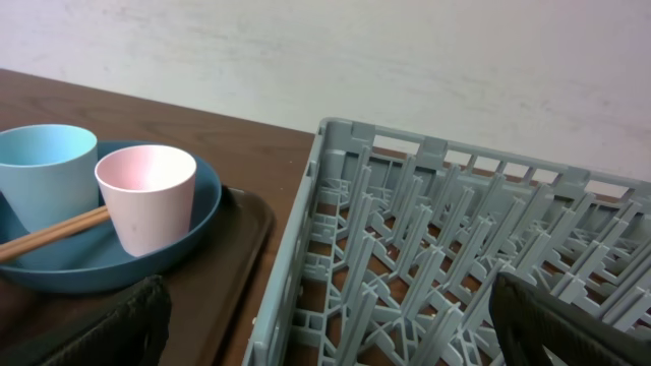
from the fingertips, is the pink cup at <145, 173> under 130 mm away
True or false?
Answer: False
Forward distance along the gripper's pointing direction, fingertips to the light-blue cup at <48, 151>? [millimeters]
Answer: 209 mm
Horizontal alignment with the brown serving tray at <206, 279> requires moving which way, left or right?
Answer: Left
How far in the gripper's pointing direction does the brown serving tray at <206, 279> lie beyond the fingertips? [millimeters]
Answer: 158 mm
What's the approach distance from the fingertips to the dark-blue plate at <105, 268>? [millimeters]
Answer: 112 mm
The dark-blue plate at <105, 268> sideways from the fingers: how far? [millimeters]
Answer: 154 mm left
From the jaws, how far left or right is the light-blue cup at <48, 151>? [millimeters]
Answer: 252 mm left
